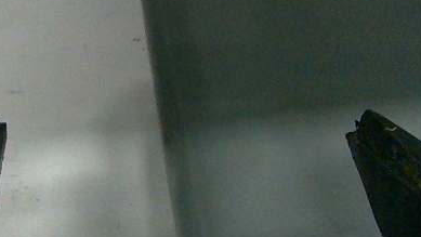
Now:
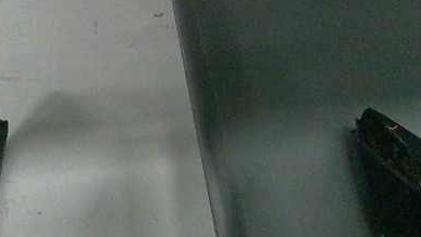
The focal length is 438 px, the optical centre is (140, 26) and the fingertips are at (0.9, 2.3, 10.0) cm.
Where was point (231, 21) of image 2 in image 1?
[196, 46]
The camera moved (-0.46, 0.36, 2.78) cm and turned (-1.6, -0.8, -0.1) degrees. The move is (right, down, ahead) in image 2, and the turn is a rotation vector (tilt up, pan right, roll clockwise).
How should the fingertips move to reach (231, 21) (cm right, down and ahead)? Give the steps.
Match in image 1: (196, 46)
Lens distortion: small
Without the rotation = (196, 46) rotated by (1.6, 0.8, 0.1) degrees = (202, 34)
Parallax in x = 202 - 231 = -29 px
Pixels from centre = 202 - 140 = 62 px
Depth = (focal length * move right - pixels from centre * move ahead) / parallax = (438 * (-0.46) - 62 * 2.78) / (-29) = (-201.48 - 172.36) / (-29) = -373.84 / (-29) = 12.9 cm
Right of the camera = (x - centre x) * depth / focal length = (231 - 140) * 12.9 / 438 = 2.7 cm
Down from the camera = (y - centre y) * depth / focal length = (21 - 26) * 12.9 / 438 = -0.1 cm
From the fingertips = (right, down, depth) - fingertips = (2.7, -0.1, 12.9) - (0.9, 2.3, 10.0) = (1.8, -2.4, 2.9) cm
If I closed now, would that point be between the fingertips? no
